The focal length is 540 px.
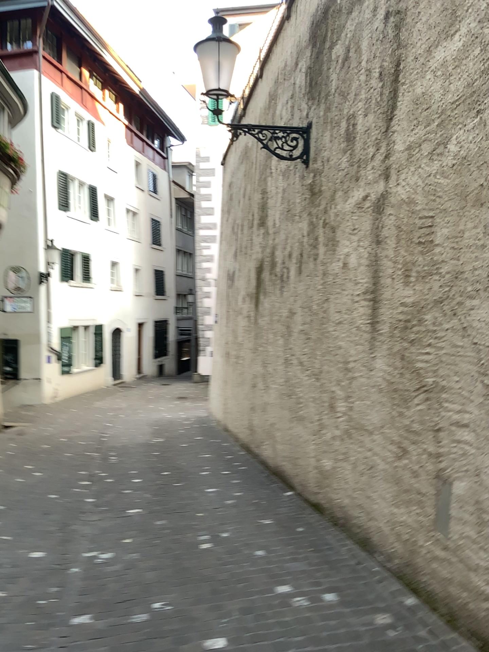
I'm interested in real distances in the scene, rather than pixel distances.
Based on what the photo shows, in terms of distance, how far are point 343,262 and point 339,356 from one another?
0.76m

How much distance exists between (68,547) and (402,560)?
8.18 ft

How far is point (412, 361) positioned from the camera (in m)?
3.06

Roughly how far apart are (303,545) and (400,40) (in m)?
3.51

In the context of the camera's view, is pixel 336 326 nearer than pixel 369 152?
No

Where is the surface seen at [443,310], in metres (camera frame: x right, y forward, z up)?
(1.02, 2.78, 0.04)

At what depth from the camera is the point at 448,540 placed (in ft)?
8.76

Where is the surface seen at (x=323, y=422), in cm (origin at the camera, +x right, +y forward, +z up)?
(69, 469, -90)

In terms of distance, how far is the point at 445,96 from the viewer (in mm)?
2832

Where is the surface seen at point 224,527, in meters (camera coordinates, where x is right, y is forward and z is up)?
(-0.16, 4.45, -1.71)

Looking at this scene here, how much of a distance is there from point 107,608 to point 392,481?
1.82m

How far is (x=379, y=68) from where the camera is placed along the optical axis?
379 cm

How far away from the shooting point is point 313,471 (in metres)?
4.92

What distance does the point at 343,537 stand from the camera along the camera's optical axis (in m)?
4.14

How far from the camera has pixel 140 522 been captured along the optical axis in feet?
15.5

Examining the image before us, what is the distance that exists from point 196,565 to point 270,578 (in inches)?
21.9

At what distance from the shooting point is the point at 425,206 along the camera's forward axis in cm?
301

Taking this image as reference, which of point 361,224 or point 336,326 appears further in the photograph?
point 336,326

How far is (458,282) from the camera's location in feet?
8.77

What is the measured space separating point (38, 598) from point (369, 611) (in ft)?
6.43
